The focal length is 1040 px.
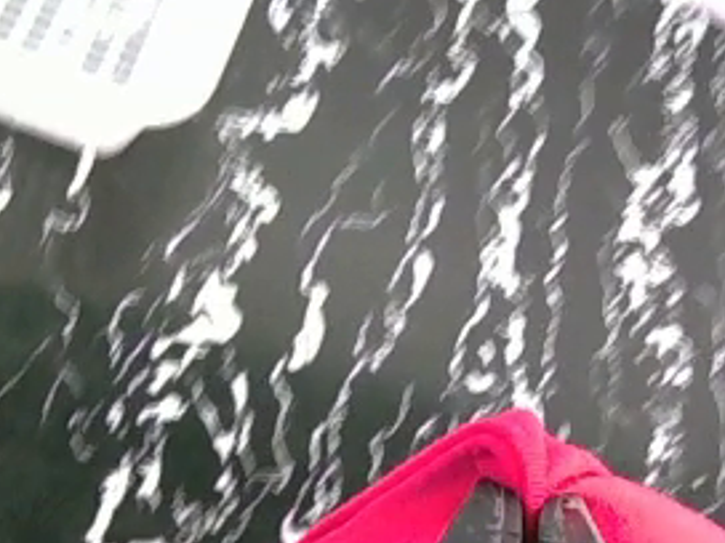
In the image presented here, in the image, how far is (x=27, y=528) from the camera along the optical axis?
517 millimetres

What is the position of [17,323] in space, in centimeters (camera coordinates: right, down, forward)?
(-17.0, 2.8, 55.9)

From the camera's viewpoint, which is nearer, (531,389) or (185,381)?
(185,381)

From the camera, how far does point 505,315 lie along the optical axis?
0.657 m

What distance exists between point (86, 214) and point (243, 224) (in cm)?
8.4

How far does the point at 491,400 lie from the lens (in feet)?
2.054

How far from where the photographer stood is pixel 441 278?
65.3 cm

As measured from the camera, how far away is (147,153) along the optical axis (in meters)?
0.625

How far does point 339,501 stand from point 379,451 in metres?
0.038

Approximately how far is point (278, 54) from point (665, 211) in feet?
0.947

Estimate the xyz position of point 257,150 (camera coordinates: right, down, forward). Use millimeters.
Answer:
(-60, -71, 649)

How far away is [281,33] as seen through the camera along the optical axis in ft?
2.272

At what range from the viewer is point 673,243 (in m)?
0.730

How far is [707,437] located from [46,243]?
0.420 metres

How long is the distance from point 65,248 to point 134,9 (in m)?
0.161

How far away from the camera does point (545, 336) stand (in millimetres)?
660

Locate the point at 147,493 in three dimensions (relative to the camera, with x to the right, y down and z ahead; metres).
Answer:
(-0.106, 0.113, 0.541)

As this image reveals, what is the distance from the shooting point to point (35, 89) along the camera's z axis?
1.759 ft

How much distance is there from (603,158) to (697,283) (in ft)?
0.369
